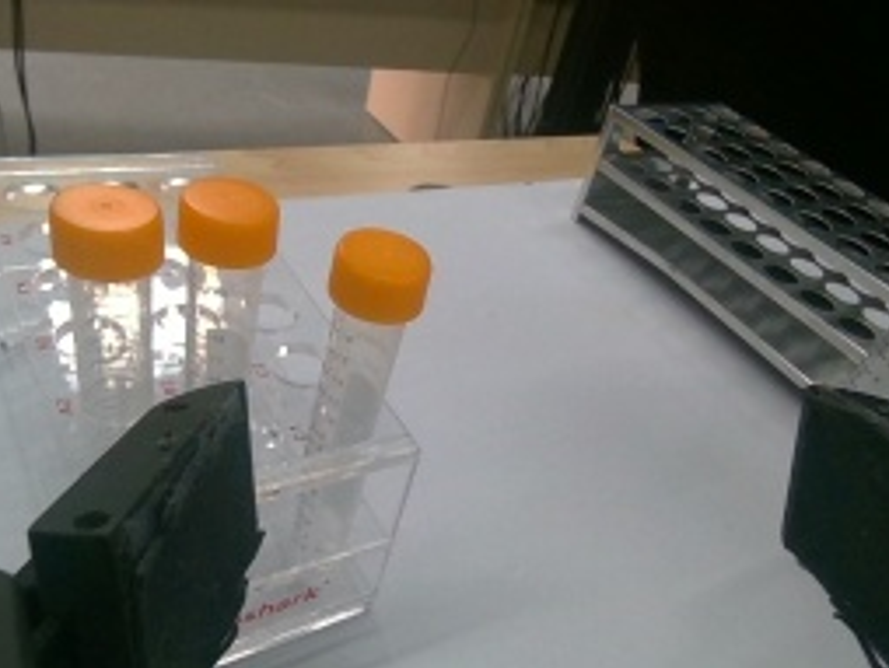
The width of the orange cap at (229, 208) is 2.0 centimetres.
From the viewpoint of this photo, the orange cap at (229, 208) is 15.7 centimetres away.
